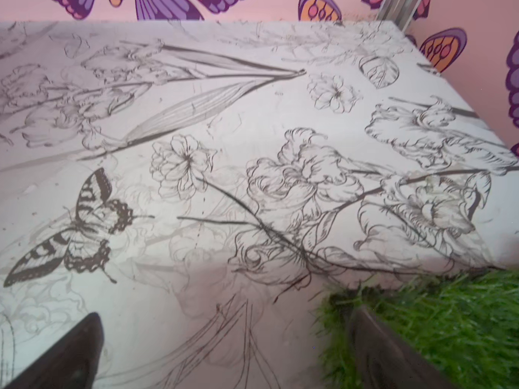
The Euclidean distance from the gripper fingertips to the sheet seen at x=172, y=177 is 12.9 cm.
